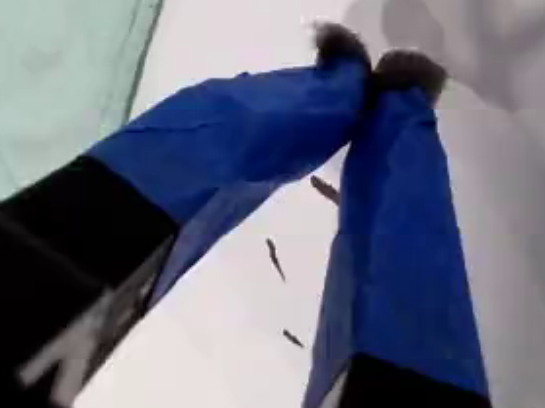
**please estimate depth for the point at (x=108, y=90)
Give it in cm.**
26.5 cm

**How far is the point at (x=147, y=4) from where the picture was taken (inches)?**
9.7 in

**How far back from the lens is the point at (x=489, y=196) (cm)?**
18.4 cm

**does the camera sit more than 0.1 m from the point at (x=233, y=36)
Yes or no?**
yes

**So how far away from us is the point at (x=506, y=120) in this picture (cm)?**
17.7 cm

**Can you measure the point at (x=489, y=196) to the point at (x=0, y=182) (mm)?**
186 mm

